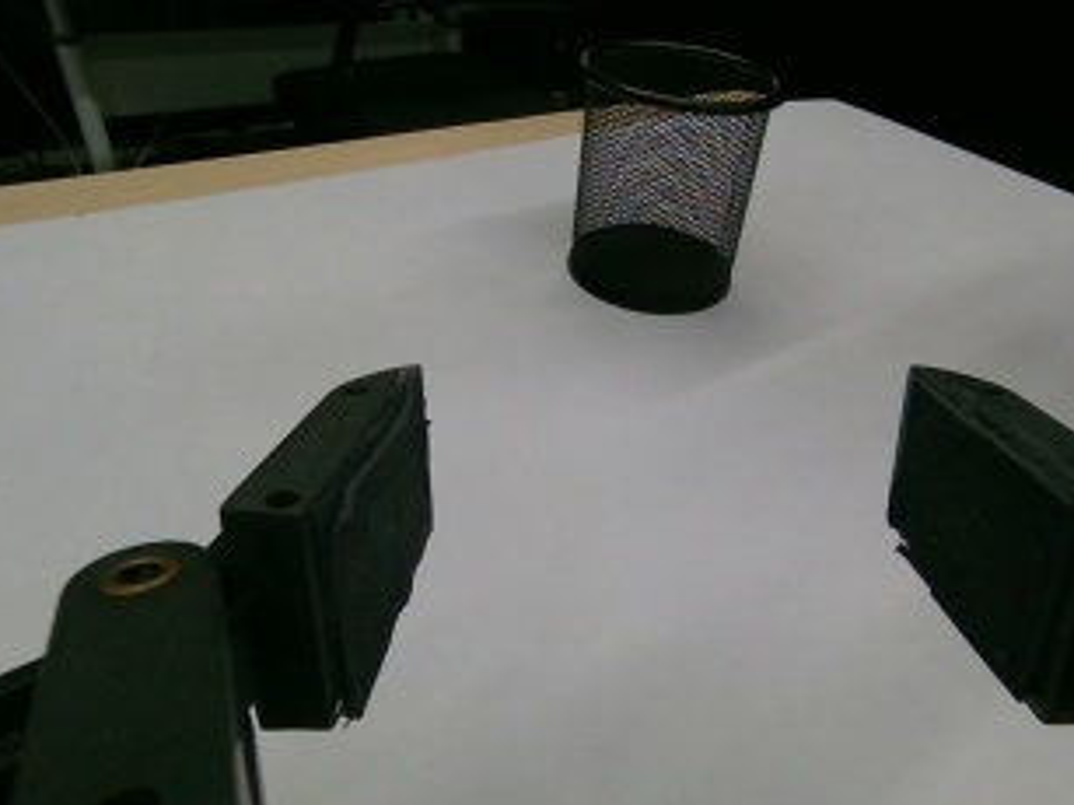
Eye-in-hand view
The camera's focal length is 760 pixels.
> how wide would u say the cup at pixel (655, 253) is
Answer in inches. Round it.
It measures about 3 in.
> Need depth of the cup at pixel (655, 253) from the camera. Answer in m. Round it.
Around 0.34 m.
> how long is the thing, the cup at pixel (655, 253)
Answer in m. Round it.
0.13 m, roughly.
